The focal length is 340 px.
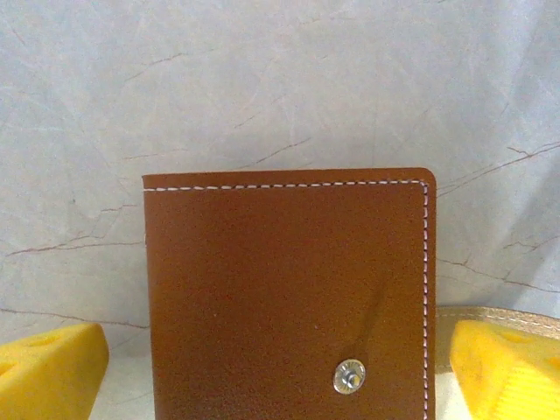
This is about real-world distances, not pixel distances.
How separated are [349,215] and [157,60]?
0.067m

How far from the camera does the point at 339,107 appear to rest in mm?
100

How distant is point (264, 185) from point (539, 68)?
3.75 inches

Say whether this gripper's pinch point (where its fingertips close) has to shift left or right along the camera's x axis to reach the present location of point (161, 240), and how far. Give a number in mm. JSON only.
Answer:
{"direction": "left", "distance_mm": 28}

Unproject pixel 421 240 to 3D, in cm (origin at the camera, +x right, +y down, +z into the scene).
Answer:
(3.7, 0.7, 8.7)

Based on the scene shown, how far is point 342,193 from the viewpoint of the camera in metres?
0.084

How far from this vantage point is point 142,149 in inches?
3.76

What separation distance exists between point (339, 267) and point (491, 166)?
0.204 feet

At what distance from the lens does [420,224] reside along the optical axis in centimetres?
8.7

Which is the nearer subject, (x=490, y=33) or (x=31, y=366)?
(x=31, y=366)

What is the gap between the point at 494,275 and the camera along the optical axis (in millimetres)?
108

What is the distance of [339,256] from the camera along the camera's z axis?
8.4 cm

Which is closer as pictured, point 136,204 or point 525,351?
point 525,351

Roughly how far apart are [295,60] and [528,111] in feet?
0.245

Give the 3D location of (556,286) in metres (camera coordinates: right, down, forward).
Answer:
(0.091, 0.024, 0.110)

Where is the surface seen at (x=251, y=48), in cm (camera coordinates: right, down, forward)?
(-0.7, -4.6, 9.7)

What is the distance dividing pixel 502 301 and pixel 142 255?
0.368 ft

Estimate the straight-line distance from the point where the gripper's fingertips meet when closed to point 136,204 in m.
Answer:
0.054

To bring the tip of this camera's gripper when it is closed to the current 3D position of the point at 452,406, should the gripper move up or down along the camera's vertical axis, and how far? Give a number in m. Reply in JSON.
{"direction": "down", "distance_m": 0.027}

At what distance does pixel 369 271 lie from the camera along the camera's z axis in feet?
0.279

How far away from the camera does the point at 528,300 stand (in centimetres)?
10.9

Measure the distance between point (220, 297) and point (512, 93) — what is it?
0.348 ft

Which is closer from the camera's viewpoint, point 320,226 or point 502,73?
point 320,226

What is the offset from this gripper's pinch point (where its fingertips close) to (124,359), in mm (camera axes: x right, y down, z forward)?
(-44, 8, 6)

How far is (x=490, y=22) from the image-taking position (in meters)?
0.103
